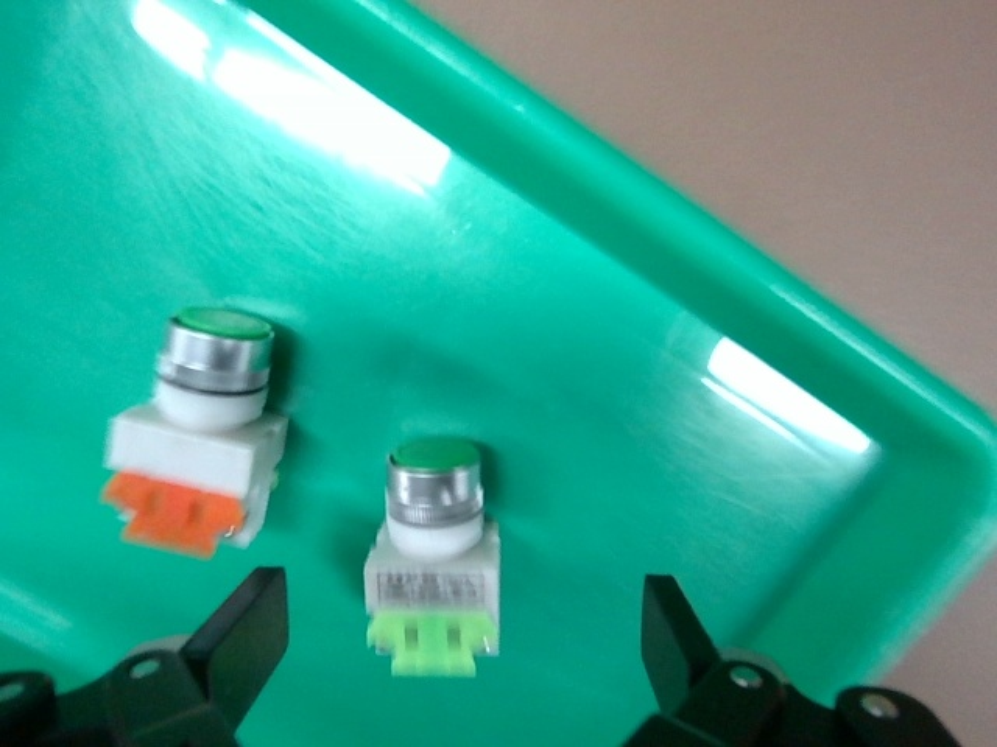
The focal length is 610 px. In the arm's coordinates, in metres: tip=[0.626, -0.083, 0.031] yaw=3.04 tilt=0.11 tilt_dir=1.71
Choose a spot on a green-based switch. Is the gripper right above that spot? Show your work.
Green-based switch: at (432, 562)
Going straight down, the gripper lands at: (465, 603)
Error right in the picture ≈ -0.008 m
Error up in the picture ≈ 0.012 m
Picture right, in the arm's axes = (cos(yaw), sin(yaw)) = (cos(3.04), sin(3.04)) = (-0.995, 0.101)
Picture up, in the arm's axes = (-sin(yaw), cos(yaw)) = (-0.101, -0.995)
Move = error right × picture right + error up × picture up = -0.008 × (-0.995, 0.101) + 0.012 × (-0.101, -0.995) = (0.007, -0.013) m
Goal = tip + move = (0.626, -0.083) + (0.007, -0.013) = (0.633, -0.096) m
Distance to move = √(0.007² + (-0.013)²) = 0.015 m
Lined up (within 0.02 m)? 0.015 < 0.02, so yes
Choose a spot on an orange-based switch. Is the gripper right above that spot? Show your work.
Orange-based switch: at (195, 434)
Going straight down, the gripper lands at: (465, 603)
Error right in the picture ≈ -0.068 m
Error up in the picture ≈ 0.050 m
Picture right, in the arm's axes = (cos(yaw), sin(yaw)) = (cos(3.04), sin(3.04)) = (-0.995, 0.101)
Picture up, in the arm's axes = (-sin(yaw), cos(yaw)) = (-0.101, -0.995)
Move = error right × picture right + error up × picture up = -0.068 × (-0.995, 0.101) + 0.050 × (-0.101, -0.995) = (0.063, -0.057) m
Goal = tip + move = (0.626, -0.083) + (0.063, -0.057) = (0.689, -0.140) m
Distance to move = √(0.063² + (-0.057)²) = 0.085 m
Lined up (within 0.02 m)? 0.085 ≥ 0.02, so no
